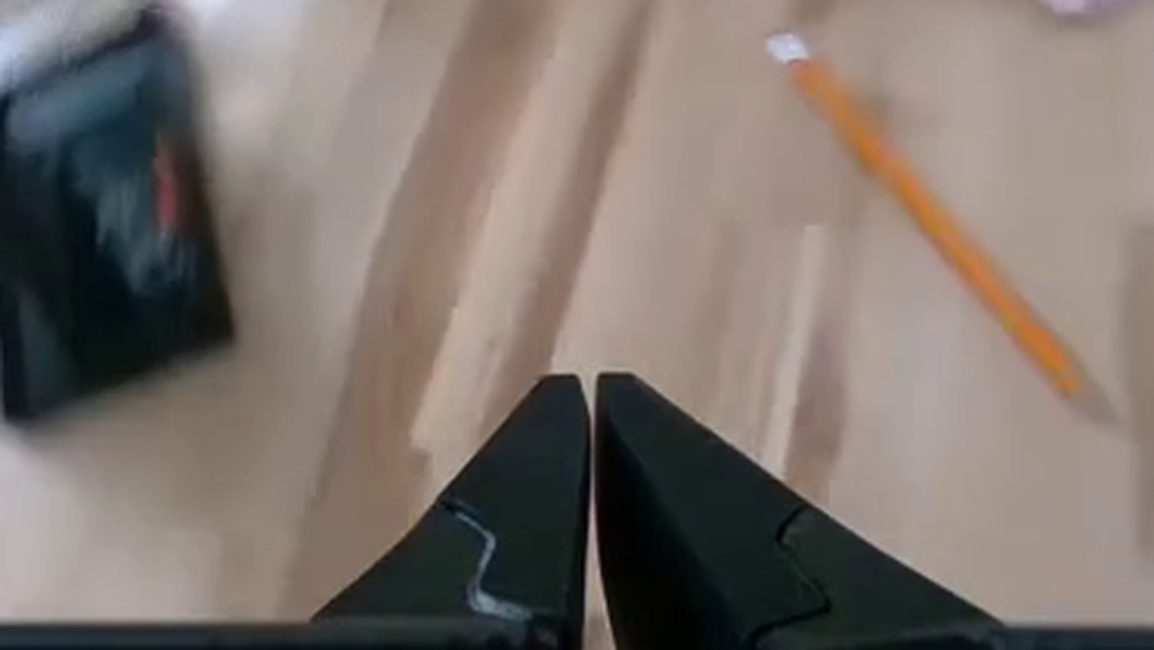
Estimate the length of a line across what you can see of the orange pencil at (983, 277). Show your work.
Real size ≈ 19.0 cm
Edge pixels: (776, 34), (1105, 420)
Size in pixels = √((1105 − 776)² + (420 − 34)²) = 507 px
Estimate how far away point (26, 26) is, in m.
0.540
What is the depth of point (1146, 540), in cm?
29.8
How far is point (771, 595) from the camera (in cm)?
6.1
